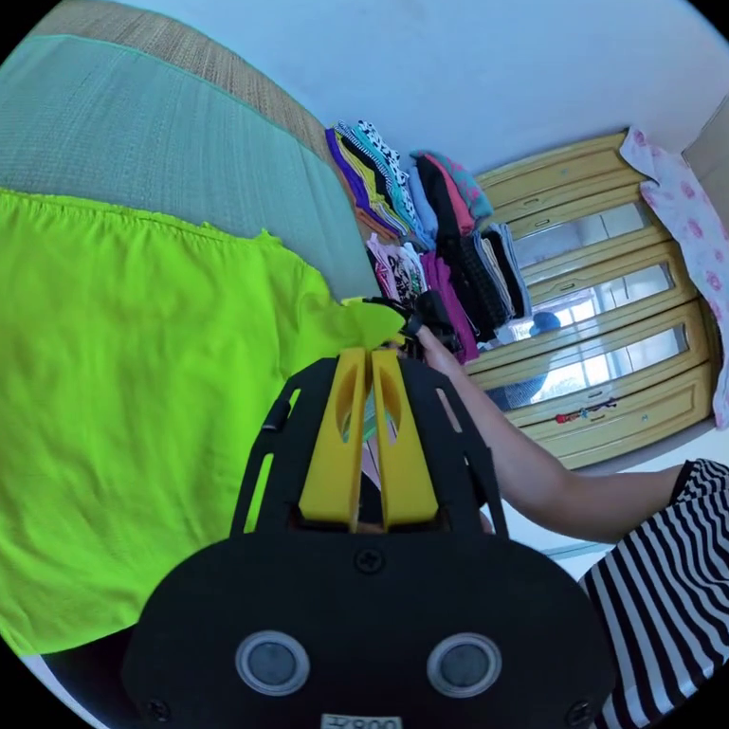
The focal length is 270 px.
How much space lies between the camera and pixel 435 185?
1055 mm

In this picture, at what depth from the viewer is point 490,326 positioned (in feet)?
3.501

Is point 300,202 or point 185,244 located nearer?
point 185,244

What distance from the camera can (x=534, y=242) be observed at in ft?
4.232

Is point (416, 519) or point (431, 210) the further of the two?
point (431, 210)

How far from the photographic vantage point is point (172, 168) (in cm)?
24.9

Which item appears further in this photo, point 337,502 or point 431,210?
point 431,210

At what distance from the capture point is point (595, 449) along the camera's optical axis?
122.9cm

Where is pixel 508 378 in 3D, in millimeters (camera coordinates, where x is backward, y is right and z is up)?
(-1494, 888, -90)

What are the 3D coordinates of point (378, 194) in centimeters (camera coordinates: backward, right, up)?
(-73.2, 4.2, 53.1)

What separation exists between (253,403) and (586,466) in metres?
1.951

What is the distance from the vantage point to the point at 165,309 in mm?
224

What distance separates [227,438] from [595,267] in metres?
1.844

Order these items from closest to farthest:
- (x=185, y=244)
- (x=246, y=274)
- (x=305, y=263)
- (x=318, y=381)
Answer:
1. (x=318, y=381)
2. (x=185, y=244)
3. (x=246, y=274)
4. (x=305, y=263)

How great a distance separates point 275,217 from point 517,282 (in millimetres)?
998

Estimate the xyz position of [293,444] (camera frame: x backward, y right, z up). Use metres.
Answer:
(-0.079, -0.022, -0.025)

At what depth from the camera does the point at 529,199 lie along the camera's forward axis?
47.38 inches

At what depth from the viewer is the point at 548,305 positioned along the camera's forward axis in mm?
1331

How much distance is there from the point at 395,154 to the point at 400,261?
0.502 meters

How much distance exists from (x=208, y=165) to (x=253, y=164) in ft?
0.408

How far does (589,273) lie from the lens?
3.785 feet

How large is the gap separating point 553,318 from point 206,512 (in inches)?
68.83

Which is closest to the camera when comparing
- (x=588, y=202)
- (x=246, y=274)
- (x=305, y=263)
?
(x=246, y=274)
